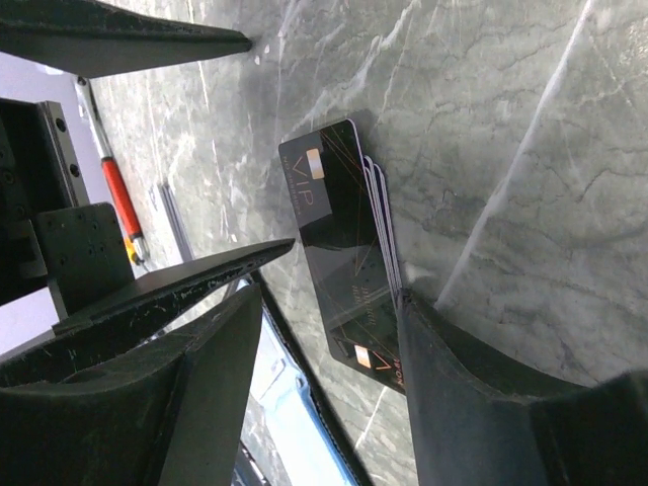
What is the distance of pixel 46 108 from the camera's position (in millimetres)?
189

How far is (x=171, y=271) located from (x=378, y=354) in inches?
3.83

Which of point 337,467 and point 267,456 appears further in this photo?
point 267,456

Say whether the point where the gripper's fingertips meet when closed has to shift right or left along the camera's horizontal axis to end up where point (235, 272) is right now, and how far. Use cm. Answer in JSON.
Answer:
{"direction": "left", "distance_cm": 3.8}

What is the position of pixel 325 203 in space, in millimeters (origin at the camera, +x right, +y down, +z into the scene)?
(1, -15, 170)

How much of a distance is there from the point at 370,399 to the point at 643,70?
0.532 ft

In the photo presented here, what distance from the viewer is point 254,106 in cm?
20.4

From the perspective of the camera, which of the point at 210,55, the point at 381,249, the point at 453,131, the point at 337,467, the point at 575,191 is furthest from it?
the point at 337,467

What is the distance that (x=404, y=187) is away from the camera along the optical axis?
0.446 ft

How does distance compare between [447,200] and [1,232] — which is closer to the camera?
[447,200]

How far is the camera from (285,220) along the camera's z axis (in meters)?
0.213

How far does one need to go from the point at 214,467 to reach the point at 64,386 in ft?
0.153

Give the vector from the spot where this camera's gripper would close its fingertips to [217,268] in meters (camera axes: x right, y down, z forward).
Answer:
(-0.045, -0.007, 0.033)

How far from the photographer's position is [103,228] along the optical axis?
198mm

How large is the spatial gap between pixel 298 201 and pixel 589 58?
124mm

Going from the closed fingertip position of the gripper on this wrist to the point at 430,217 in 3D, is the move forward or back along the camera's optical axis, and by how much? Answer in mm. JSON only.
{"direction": "back", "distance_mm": 19}

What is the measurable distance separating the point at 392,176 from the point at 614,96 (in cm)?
6.8

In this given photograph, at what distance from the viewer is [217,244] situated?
31.6 centimetres

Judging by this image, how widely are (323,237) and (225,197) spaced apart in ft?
0.378

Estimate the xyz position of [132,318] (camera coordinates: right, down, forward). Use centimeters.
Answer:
(-6.8, 2.7, 15.9)

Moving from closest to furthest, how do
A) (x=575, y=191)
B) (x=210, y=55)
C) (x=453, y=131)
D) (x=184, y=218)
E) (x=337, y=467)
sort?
1. (x=575, y=191)
2. (x=453, y=131)
3. (x=210, y=55)
4. (x=337, y=467)
5. (x=184, y=218)

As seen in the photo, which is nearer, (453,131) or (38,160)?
(453,131)

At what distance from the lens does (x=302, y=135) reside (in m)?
0.177

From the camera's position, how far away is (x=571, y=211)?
0.093 meters

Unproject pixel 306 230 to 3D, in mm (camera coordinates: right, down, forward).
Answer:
(-7, -5, 189)

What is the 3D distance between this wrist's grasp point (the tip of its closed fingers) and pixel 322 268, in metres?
0.039

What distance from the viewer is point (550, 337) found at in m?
0.108
